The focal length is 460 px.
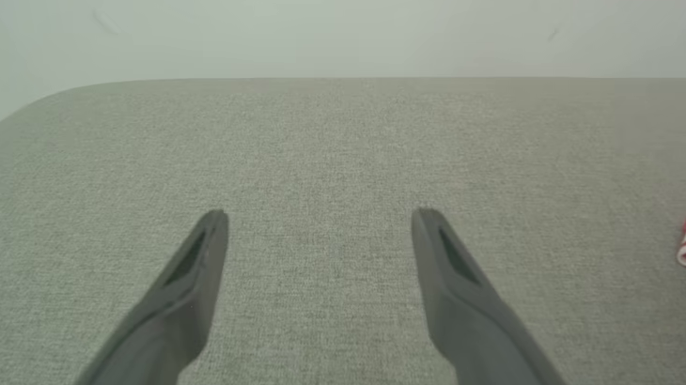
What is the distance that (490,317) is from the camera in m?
0.08

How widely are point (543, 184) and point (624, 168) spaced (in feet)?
0.20

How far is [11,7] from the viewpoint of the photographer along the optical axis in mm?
575

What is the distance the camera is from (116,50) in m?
0.61

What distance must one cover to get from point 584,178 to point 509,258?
0.09 meters

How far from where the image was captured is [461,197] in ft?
0.88

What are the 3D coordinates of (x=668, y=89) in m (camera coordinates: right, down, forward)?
(0.286, -0.091, 0.414)

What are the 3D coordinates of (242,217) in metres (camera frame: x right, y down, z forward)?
(-0.057, 0.014, 0.256)

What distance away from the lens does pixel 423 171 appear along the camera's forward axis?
0.29 m

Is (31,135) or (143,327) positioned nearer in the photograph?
(143,327)

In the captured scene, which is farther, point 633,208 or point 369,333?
point 633,208

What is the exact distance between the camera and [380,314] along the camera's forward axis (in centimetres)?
20.5

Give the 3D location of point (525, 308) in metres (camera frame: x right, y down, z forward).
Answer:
(0.082, 0.052, 0.207)

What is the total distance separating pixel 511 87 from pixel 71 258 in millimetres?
374

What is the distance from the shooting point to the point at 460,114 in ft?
1.20

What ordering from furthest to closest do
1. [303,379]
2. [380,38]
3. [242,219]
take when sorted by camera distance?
[380,38], [242,219], [303,379]

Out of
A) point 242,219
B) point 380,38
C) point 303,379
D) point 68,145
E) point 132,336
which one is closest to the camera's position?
point 132,336

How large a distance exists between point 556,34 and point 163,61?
0.52 metres

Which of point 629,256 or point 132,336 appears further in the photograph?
point 629,256

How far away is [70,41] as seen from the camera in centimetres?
60.0

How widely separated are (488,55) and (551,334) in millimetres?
494

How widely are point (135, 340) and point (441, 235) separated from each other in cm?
6.5

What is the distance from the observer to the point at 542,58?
0.62 metres
